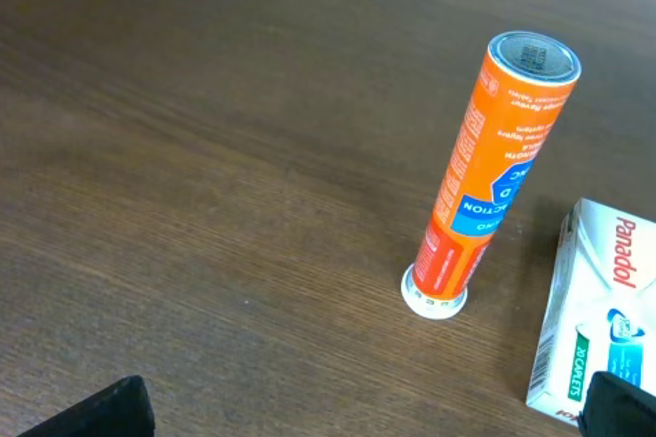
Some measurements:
what's the side-to-side gap from the fingers to the orange cylindrical tube seen at (531, 68) Looks like 47 mm right.
Quick one: lateral offset from the jaws to the white Panadol box seen at (605, 327)? It's 109 mm right.
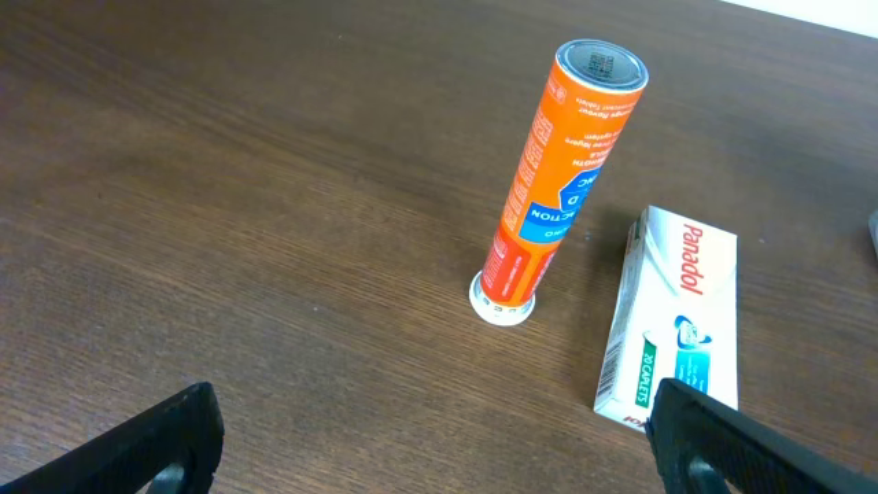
what's the side-to-side gap from the fingers to the orange cylindrical tube seen at (598, 76) Looks like 47 mm right.
Quick one: lateral offset from the jaws to the white Panadol box seen at (672, 334)? It's 109 mm right.
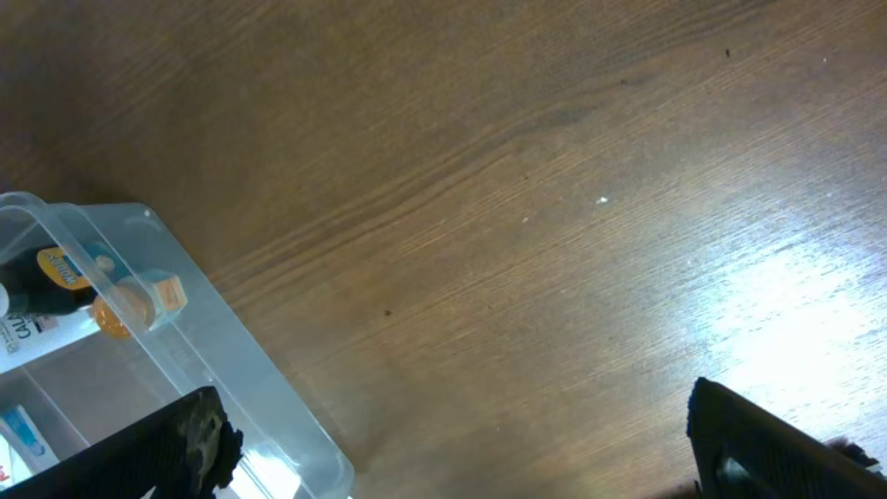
what's the side-to-side gap from the fingers to the dark bottle seen at (45, 286) Looks like 272 mm left.
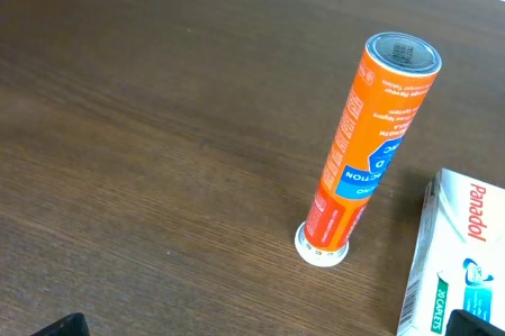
what's the side-to-side gap from the fingers to the orange cylindrical tube seen at (400, 62) Looks like 47 mm right.
